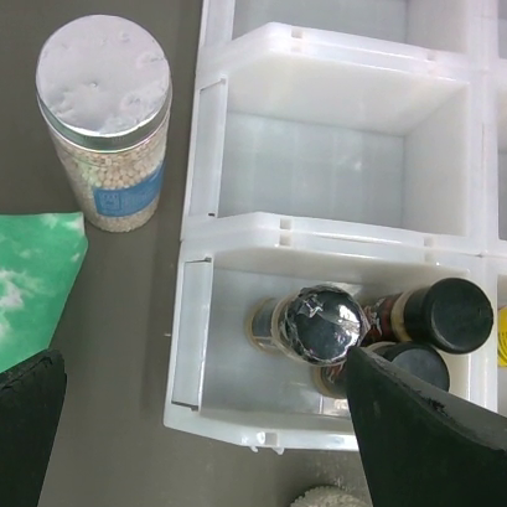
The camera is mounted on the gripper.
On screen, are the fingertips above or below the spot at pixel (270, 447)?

above

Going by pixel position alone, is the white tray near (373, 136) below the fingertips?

no

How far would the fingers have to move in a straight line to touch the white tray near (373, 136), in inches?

11.9

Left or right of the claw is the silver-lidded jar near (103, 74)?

left

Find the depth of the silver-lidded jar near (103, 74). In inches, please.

7.9

